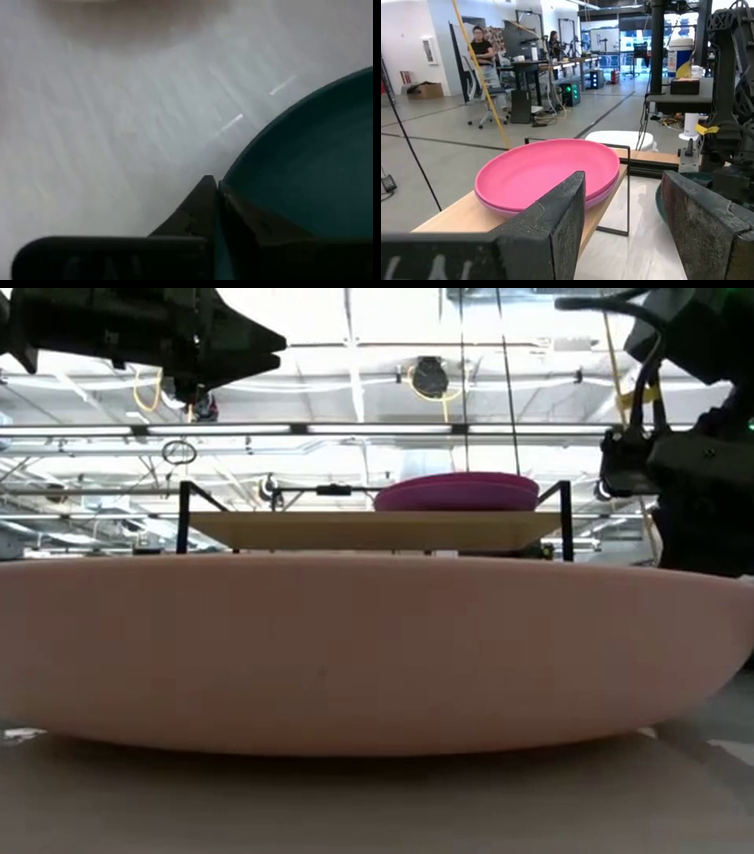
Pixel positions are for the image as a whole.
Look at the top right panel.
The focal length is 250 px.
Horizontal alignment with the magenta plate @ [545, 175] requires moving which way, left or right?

For the magenta plate @ [545, 175], it's left.

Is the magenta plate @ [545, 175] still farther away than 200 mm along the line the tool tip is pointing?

Yep

